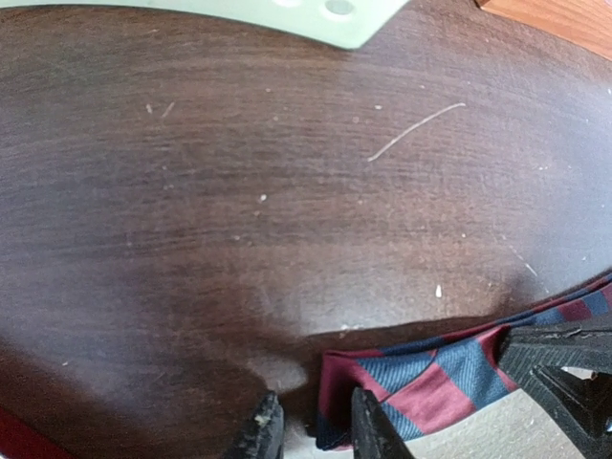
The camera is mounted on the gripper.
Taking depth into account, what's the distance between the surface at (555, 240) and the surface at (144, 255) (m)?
approximately 0.182 metres

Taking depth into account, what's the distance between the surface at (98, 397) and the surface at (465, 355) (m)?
approximately 0.134 metres

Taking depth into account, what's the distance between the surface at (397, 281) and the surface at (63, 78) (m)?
approximately 0.132 metres

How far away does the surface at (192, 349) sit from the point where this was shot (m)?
approximately 0.088 metres

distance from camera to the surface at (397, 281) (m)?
approximately 0.107 metres

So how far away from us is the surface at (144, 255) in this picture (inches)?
approximately 3.3 inches

